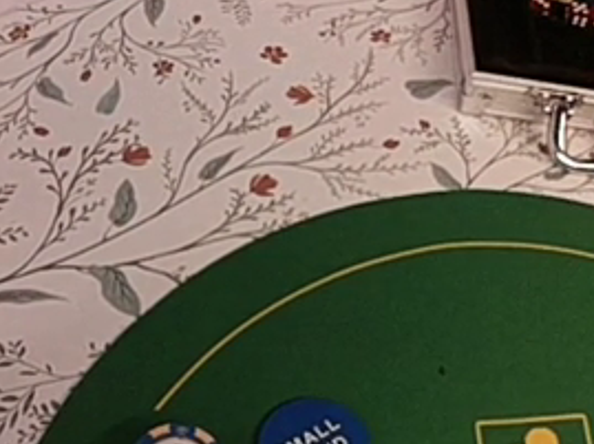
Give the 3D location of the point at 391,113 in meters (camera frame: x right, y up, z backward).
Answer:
(0.057, 0.064, -0.444)

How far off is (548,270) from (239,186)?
171mm

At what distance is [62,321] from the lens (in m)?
0.349

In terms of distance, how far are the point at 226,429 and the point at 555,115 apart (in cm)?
26.5

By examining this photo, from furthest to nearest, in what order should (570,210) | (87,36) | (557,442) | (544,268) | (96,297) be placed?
(87,36) → (570,210) → (544,268) → (96,297) → (557,442)

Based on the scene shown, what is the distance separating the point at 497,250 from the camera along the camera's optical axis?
0.387m

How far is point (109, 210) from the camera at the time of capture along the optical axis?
0.390m

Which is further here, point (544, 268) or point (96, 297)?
point (544, 268)

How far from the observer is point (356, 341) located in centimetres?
35.0

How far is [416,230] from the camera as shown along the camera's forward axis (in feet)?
1.282

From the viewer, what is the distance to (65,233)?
379mm

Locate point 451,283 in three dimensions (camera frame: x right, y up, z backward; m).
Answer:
(0.078, -0.031, -0.372)

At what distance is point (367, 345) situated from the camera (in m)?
0.349

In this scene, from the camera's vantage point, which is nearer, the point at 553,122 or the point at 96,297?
the point at 96,297

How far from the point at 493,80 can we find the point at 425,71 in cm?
5.6

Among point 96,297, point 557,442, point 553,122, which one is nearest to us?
point 557,442

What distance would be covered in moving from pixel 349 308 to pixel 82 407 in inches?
5.28

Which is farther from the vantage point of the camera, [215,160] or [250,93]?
[250,93]

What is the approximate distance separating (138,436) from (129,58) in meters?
0.248

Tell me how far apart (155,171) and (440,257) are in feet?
0.525

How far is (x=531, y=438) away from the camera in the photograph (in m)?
0.324

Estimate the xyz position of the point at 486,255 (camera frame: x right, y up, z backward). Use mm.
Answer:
(99, -17, -384)

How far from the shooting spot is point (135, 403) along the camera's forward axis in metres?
0.325
